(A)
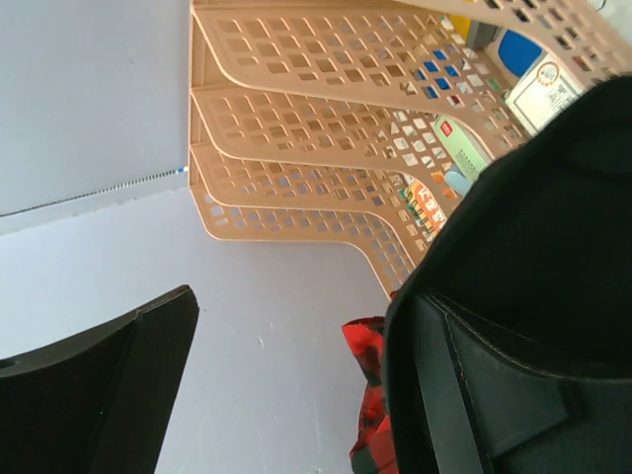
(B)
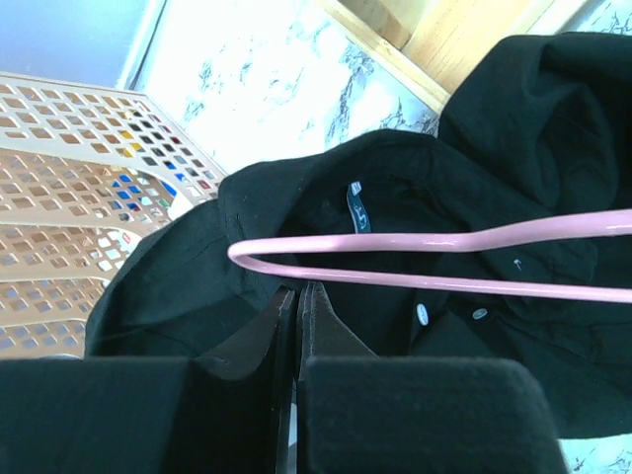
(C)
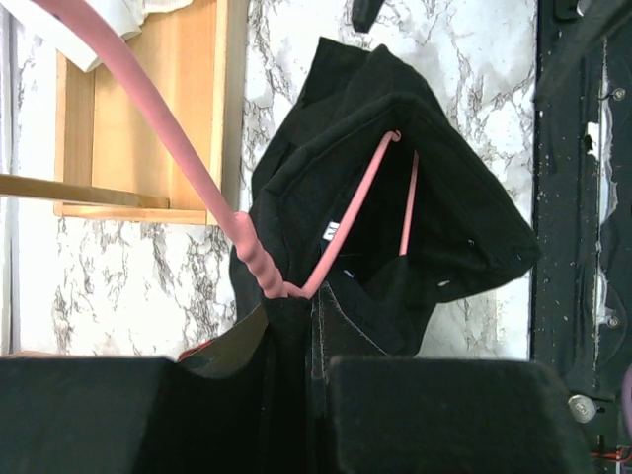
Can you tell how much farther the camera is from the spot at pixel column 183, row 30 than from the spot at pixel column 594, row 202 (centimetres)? 9 centimetres
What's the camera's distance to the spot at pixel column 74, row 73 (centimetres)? 50 centimetres
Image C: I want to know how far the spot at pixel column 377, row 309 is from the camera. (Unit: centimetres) 19 centimetres
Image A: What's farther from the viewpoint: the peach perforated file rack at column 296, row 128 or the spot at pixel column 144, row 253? The spot at pixel column 144, row 253
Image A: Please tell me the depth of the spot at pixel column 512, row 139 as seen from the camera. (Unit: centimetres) 33 centimetres
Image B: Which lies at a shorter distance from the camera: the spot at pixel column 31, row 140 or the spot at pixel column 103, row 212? The spot at pixel column 31, row 140
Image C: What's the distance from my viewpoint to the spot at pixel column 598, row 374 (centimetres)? 41 centimetres
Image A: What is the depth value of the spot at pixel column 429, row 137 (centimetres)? 42 centimetres
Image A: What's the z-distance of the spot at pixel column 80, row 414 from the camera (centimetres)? 8 centimetres
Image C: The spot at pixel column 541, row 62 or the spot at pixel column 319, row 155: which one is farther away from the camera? The spot at pixel column 541, row 62
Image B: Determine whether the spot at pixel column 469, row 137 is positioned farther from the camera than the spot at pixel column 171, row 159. No
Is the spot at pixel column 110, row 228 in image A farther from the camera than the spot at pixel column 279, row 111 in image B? Yes
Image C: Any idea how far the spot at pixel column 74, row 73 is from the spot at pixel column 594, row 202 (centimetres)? 65 centimetres
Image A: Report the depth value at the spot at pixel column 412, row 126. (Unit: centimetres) 42 centimetres
